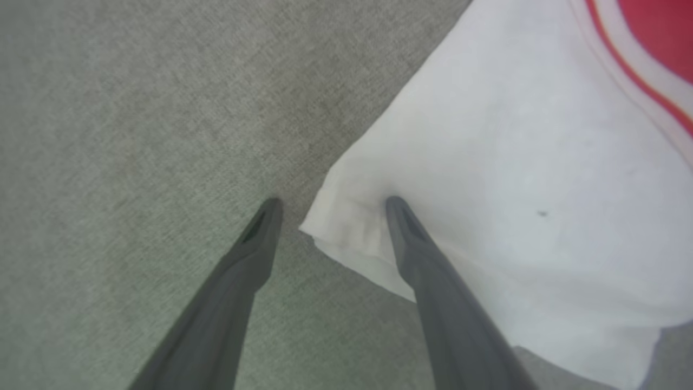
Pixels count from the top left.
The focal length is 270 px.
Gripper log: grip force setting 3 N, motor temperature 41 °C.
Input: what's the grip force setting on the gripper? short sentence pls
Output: The grip force setting is 3 N.
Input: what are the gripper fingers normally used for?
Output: They're normally used to grasp and hold objects.
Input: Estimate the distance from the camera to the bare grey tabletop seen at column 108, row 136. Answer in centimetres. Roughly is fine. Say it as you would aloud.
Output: ten centimetres
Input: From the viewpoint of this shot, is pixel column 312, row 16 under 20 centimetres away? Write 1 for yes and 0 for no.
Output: 1
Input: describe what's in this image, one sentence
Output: Two dark gripper fingers are at the edge of a white cloth with a red printed design, which lies on a grey textured surface.
